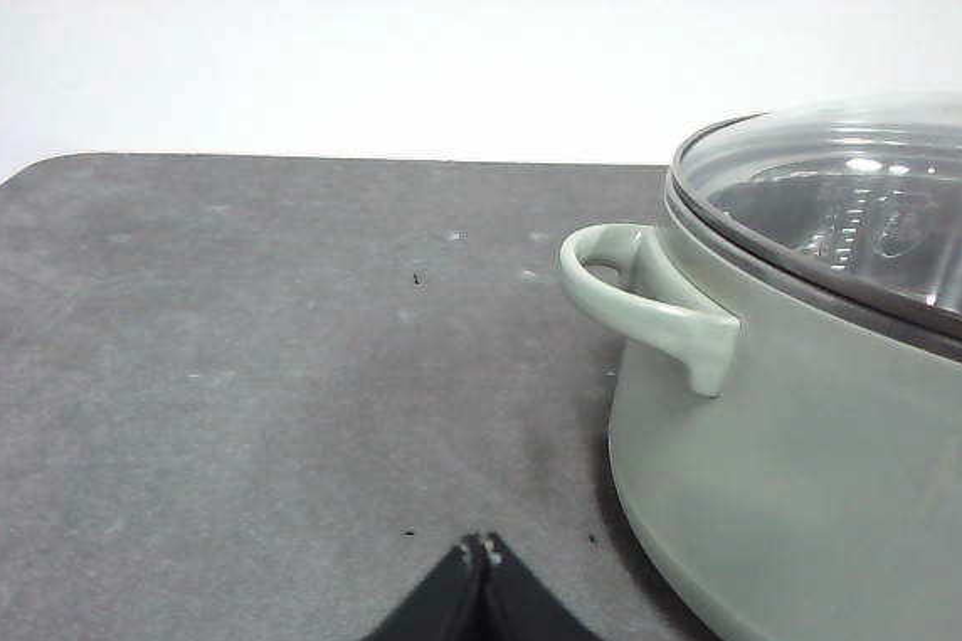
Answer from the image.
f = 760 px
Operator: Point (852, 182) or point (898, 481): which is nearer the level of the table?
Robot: point (898, 481)
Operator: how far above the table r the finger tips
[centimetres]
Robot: 12
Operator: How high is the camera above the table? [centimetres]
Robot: 21
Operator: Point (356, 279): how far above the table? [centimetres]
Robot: 0
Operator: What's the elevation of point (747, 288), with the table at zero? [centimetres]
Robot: 13
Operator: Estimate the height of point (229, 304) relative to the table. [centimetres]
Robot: 0
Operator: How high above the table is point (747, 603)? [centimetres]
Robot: 4
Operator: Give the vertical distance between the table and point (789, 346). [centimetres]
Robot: 12
